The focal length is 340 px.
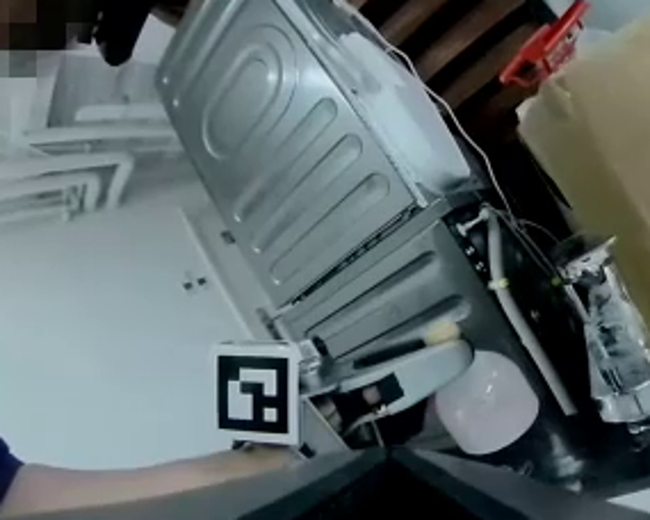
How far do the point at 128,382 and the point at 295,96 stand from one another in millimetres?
1796

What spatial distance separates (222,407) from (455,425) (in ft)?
0.576

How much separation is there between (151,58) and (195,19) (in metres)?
0.978

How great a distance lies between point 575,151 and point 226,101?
30.56 inches

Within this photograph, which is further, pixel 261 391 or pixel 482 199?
pixel 482 199

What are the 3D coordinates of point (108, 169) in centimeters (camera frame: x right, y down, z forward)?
(-131.1, -53.5, 194.8)

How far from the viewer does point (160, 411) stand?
5.887ft

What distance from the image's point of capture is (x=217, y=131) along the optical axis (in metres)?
0.838

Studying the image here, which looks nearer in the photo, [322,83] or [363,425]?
[363,425]

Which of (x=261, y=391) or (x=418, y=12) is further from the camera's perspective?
(x=418, y=12)

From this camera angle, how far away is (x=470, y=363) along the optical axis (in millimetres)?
242

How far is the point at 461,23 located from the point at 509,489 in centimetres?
200.2

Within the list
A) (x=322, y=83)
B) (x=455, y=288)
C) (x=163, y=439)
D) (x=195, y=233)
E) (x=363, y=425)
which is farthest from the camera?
(x=195, y=233)

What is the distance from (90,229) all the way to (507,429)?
2473 mm

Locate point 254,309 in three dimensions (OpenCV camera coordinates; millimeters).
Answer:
(-519, 353, 2520)

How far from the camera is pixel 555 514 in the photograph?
0.055 meters

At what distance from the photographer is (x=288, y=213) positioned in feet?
2.508

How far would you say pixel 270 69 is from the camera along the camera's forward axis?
70.6 centimetres

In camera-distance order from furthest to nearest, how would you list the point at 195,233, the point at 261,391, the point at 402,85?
the point at 195,233, the point at 402,85, the point at 261,391

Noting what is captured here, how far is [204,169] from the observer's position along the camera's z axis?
2.954ft

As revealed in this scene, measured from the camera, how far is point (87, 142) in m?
1.773

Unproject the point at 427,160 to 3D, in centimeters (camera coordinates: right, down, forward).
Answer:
(18.7, -18.8, 60.9)

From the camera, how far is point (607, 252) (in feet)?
0.625
